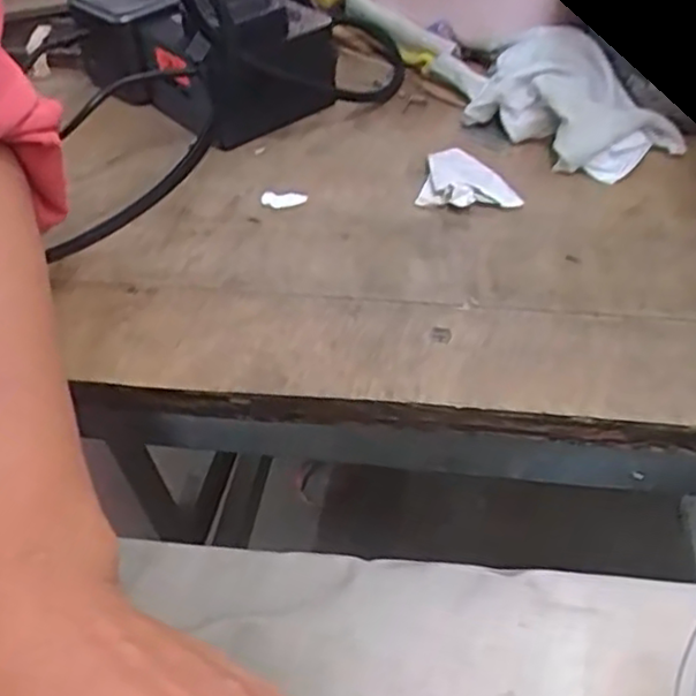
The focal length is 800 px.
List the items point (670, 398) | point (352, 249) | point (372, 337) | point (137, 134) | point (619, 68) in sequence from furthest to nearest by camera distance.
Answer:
1. point (137, 134)
2. point (619, 68)
3. point (352, 249)
4. point (372, 337)
5. point (670, 398)

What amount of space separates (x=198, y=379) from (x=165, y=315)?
0.040 metres

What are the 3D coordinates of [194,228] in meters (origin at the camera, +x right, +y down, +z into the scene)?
(-0.068, -0.052, 0.352)

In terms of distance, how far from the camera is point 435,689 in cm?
22.6

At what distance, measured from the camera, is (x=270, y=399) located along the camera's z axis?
280mm

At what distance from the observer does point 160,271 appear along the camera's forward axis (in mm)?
331

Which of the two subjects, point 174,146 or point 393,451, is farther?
point 174,146

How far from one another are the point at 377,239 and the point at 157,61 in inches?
5.96

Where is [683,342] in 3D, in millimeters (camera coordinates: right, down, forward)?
(119, -2, 283)

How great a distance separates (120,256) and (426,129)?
0.170 metres

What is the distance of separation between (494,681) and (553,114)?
0.251 m

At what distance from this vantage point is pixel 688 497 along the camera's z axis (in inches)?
12.45

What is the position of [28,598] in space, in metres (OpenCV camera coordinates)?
(-0.073, 0.057, 0.183)

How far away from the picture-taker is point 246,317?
0.998 ft

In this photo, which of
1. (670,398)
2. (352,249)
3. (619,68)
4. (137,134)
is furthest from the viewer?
(137,134)

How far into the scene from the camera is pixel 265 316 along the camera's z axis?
0.998 ft

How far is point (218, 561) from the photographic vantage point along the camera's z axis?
0.890 feet

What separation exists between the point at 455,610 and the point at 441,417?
0.063 metres

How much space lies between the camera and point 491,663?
23.2 cm

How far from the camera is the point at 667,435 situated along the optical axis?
0.860 feet

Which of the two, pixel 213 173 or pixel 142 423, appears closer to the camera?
pixel 142 423

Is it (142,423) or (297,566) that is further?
(142,423)

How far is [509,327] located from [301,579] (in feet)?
0.386
